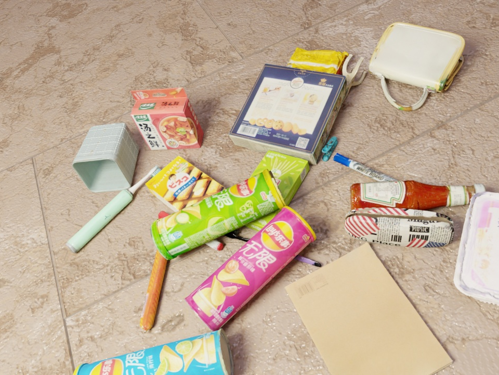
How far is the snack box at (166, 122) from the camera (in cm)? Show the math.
Opposite edges: (133, 119), (198, 120)
Actual span ≈ 12.8 cm
Span in pixels = √((198 − 133)² + (120 − 119)²) = 65 px
Focal length ≈ 480 px
Depth = focal length × actual span / span in pixels = 480 × 12.8 / 65 = 94.5 cm
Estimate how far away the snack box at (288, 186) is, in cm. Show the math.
Opposite edges: (290, 156), (247, 227)
Actual span ≈ 14.8 cm
Span in pixels = √((290 − 247)² + (227 − 156)²) = 83 px
Depth = focal length × actual span / span in pixels = 480 × 14.8 / 83 = 85.6 cm
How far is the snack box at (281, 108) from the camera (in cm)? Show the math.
Opposite edges: (244, 102), (333, 124)
Actual span ≈ 17.8 cm
Span in pixels = √((333 − 244)² + (124 − 102)²) = 92 px
Depth = focal length × actual span / span in pixels = 480 × 17.8 / 92 = 92.9 cm
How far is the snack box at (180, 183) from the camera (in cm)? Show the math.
Opposite edges: (165, 204), (201, 170)
Actual span ≈ 9.2 cm
Span in pixels = √((201 − 165)² + (204 − 170)²) = 50 px
Depth = focal length × actual span / span in pixels = 480 × 9.2 / 50 = 88.3 cm
